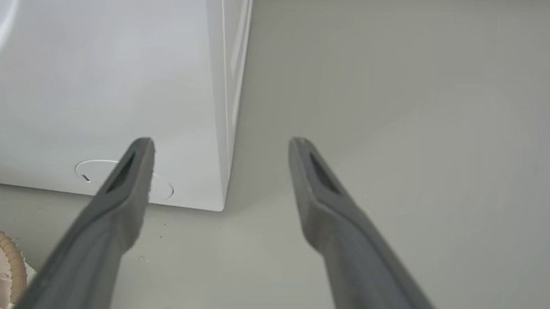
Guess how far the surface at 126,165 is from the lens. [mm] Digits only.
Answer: 91
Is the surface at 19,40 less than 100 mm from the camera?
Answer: No.
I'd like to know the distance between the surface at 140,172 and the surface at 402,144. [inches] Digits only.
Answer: 20.1
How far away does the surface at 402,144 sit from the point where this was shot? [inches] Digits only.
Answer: 21.5
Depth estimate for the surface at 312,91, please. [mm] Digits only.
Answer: 589
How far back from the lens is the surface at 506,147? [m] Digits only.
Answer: 0.558
